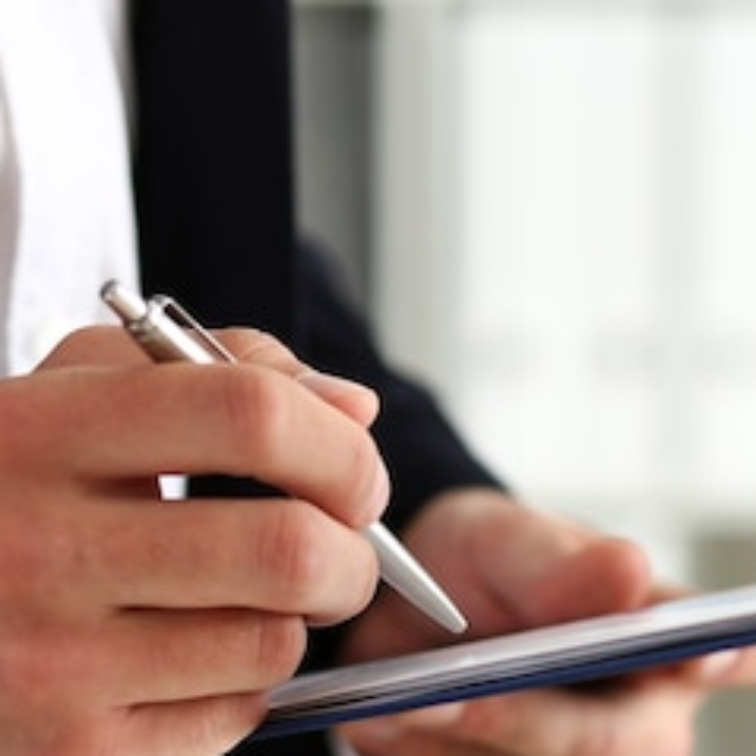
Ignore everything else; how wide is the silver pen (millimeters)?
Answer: 11 millimeters.
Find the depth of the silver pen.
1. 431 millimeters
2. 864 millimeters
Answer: 2
